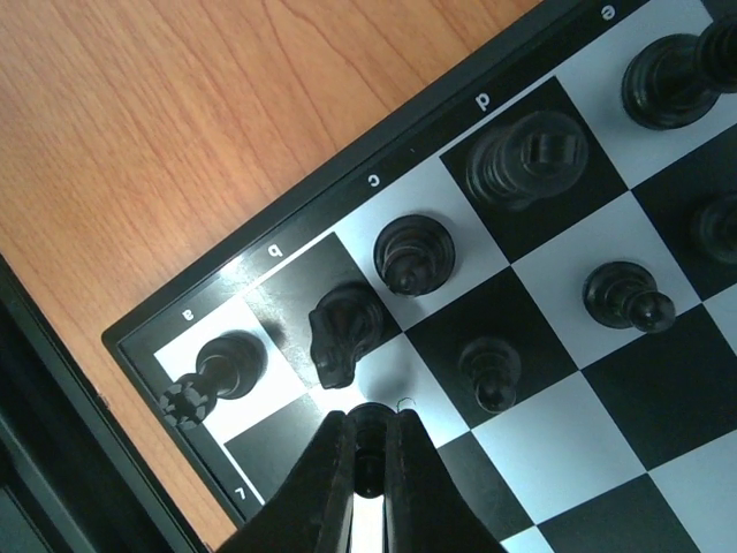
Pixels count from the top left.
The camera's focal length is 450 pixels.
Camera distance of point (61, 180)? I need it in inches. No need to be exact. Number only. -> 6
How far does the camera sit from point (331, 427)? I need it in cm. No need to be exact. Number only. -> 8
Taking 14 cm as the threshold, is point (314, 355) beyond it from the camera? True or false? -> false
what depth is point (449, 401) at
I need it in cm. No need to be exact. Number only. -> 12
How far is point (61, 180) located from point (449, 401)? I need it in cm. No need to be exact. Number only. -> 14
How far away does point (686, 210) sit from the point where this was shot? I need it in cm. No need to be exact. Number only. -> 10
